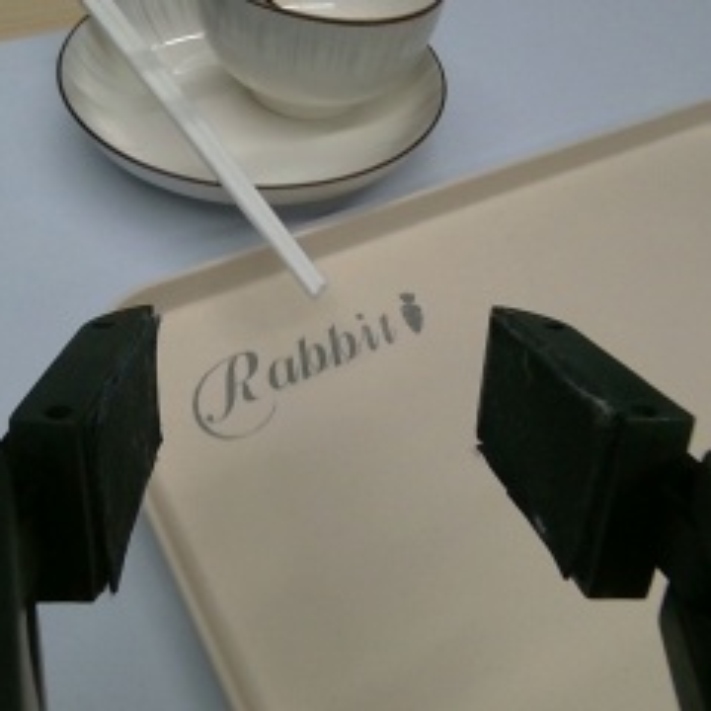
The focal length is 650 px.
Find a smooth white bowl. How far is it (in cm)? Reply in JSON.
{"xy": [318, 54], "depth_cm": 26.1}
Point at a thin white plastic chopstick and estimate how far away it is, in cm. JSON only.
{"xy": [256, 202], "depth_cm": 23.9}
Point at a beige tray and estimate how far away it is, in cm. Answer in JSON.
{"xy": [697, 235], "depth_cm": 29.9}
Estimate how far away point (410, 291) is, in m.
0.265
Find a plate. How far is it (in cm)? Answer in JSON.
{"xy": [309, 158], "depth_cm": 30.3}
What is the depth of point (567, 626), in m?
0.194
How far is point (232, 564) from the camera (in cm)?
19.6
